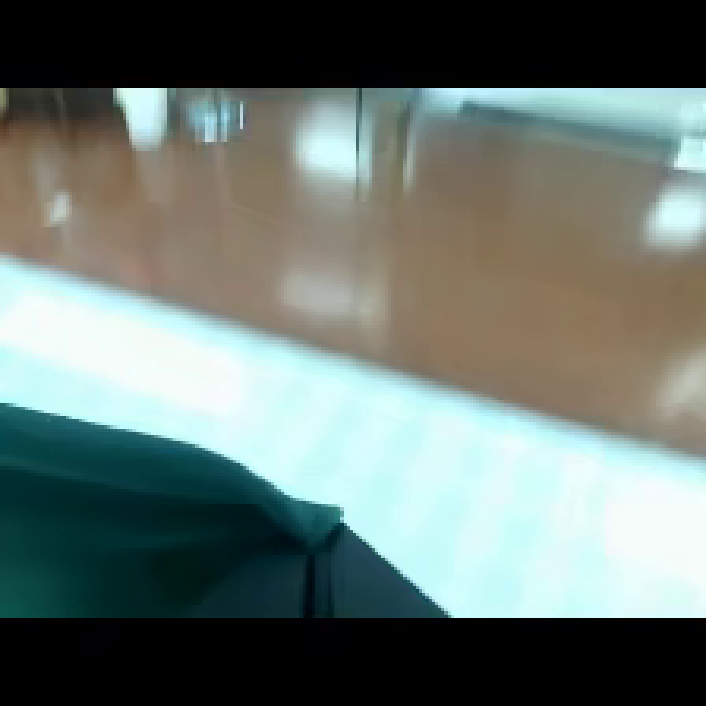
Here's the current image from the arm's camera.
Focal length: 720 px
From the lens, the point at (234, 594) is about 14 cm away.
